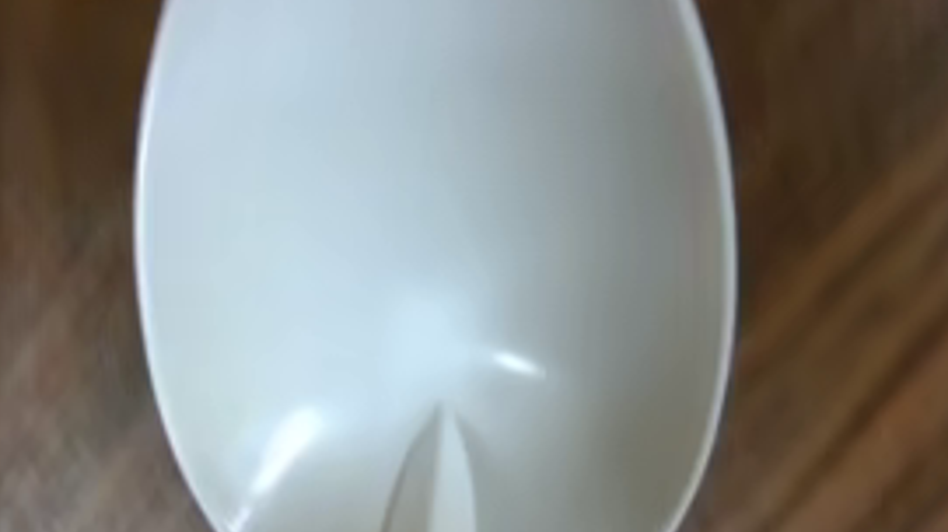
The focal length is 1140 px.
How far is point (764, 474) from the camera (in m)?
0.085
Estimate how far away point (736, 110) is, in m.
0.075
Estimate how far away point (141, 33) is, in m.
0.076
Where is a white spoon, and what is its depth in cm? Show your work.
Pixel: (435, 215)
Endpoints: (148, 353), (729, 353)
Span in pixels = 729 - 148 = 581 px
Real span ≈ 4.2 cm
Distance from the camera = focal length × real span / span in pixels = 1140 × 4.2 / 581 = 8.2 cm
